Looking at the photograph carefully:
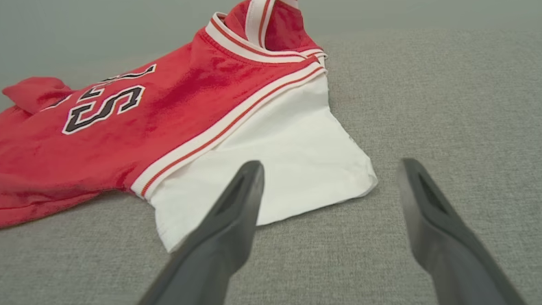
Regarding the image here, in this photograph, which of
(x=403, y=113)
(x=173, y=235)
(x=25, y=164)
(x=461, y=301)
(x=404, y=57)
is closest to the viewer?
(x=461, y=301)

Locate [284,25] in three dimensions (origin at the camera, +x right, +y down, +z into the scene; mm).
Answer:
(15, -135, 355)

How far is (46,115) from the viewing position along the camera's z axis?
30.5 centimetres

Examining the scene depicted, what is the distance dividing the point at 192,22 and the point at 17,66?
0.503 m

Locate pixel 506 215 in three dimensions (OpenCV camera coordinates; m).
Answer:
(0.130, 0.035, 0.171)

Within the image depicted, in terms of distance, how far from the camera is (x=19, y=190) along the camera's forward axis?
0.247 metres

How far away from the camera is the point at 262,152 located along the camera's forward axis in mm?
244

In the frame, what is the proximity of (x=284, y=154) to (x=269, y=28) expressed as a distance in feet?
0.556

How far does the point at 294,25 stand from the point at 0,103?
0.362m

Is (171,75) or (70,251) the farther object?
(171,75)

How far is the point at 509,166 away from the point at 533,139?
35 millimetres

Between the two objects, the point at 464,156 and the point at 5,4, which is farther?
the point at 5,4

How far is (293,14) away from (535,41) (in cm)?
25.3

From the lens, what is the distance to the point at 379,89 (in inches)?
11.16

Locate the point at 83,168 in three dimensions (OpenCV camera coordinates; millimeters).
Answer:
(-135, 11, 265)

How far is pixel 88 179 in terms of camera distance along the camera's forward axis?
243mm

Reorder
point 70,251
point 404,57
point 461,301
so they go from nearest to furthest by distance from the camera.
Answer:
point 461,301
point 70,251
point 404,57

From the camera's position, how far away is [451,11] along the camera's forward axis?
0.639 meters

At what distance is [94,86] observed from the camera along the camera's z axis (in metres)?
0.319

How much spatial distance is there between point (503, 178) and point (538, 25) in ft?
0.904

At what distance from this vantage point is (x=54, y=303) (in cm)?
20.1

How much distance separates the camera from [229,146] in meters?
0.251

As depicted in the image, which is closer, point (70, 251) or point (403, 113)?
point (70, 251)
